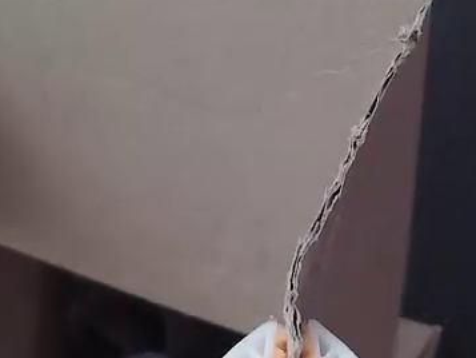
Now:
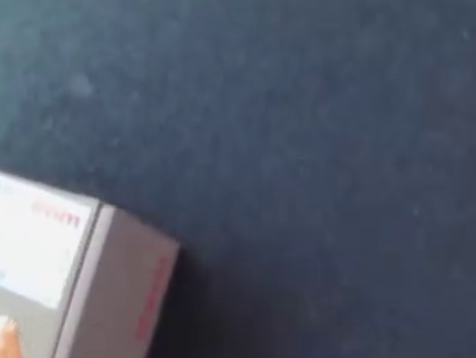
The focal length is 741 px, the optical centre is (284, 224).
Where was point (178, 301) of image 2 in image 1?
out of view
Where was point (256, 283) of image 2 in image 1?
out of view
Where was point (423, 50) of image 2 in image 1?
out of view
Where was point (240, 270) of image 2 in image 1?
out of view
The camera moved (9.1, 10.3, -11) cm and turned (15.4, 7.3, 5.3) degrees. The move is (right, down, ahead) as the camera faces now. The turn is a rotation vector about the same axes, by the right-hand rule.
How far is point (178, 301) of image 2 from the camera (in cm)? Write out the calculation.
Same point in image 1: out of view, so can't triangulate
Estimated depth: about 37.6 cm
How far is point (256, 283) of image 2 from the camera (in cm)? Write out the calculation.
Same point in image 1: out of view, so can't triangulate
Estimated depth: about 37.0 cm
